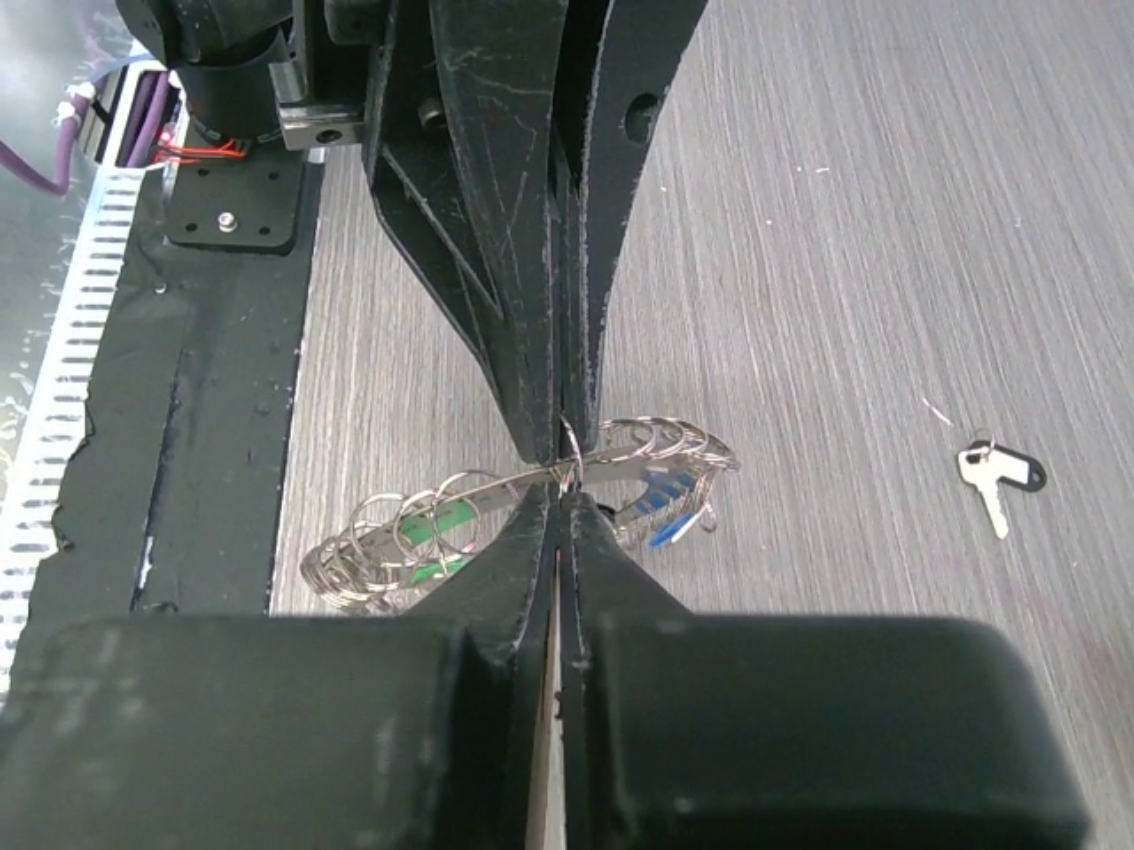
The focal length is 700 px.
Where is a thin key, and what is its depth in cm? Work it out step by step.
Position in the image: (978, 468)
Edge pixels: (969, 450), (1007, 526)
Apparent size = sqrt((1007 - 969)^2 + (526 - 450)^2) = 85 px
Physical size ≈ 4.7 cm
Depth = focal length * physical size / apparent size = 700 * 4.7 / 85 = 38.7 cm
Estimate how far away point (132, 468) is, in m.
0.341
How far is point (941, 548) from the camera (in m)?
0.381
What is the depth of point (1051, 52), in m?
0.556
